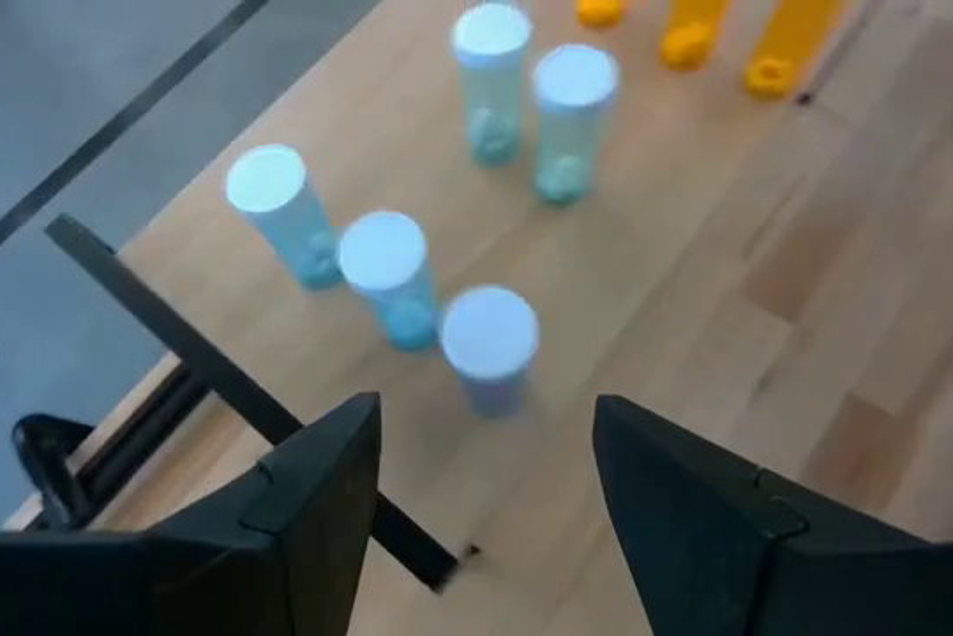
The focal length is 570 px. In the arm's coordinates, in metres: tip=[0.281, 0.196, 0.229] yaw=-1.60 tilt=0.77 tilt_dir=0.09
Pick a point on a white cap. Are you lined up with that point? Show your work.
White cap: at (487, 333)
Going straight down, the gripper lands at: (510, 490)
Gap right in the image ≈ -0.003 m
Gap up in the image ≈ 0.035 m
Image right, in the arm's axes = (cos(yaw), sin(yaw)) = (cos(-1.60), sin(-1.60)) = (-0.029, -1.000)
Image up, in the arm's axes = (-sin(yaw), cos(yaw)) = (1.000, -0.029)
Move = gap right × image right + gap up × image up = -0.003 × (-0.029, -1.000) + 0.035 × (1.000, -0.029) = (0.035, 0.002) m
Goal = tip + move = (0.281, 0.196) + (0.035, 0.002) = (0.316, 0.198) m
Distance to move = √(0.035² + 0.002²) = 0.035 m
Lined up (within 0.02 m)? 0.035 ≥ 0.02, so no
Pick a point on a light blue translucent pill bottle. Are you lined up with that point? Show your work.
Light blue translucent pill bottle: at (272, 196)
Going straight down, the gripper lands at: (510, 490)
Gap right in the image ≈ -0.069 m
Gap up in the image ≈ 0.082 m
Image right, in the arm's axes = (cos(yaw), sin(yaw)) = (cos(-1.60), sin(-1.60)) = (-0.029, -1.000)
Image up, in the arm's axes = (-sin(yaw), cos(yaw)) = (1.000, -0.029)
Move = gap right × image right + gap up × image up = -0.069 × (-0.029, -1.000) + 0.082 × (1.000, -0.029) = (0.084, 0.067) m
Goal = tip + move = (0.281, 0.196) + (0.084, 0.067) = (0.365, 0.263) m
Distance to move = √(0.084² + 0.067²) = 0.107 m
Lined up (within 0.02 m)? 0.107 ≥ 0.02, so no
